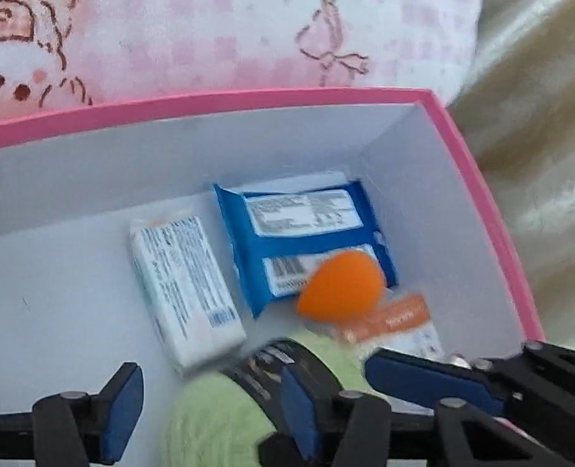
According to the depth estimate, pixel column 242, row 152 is 10.3 inches from the camera.
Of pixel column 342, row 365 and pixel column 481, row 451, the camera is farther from pixel column 342, row 365.
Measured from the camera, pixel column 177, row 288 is 9.7 inches away.
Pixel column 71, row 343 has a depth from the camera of 9.0 inches.
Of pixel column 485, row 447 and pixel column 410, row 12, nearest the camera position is pixel column 485, row 447.
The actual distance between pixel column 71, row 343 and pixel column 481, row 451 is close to 8.5 inches.
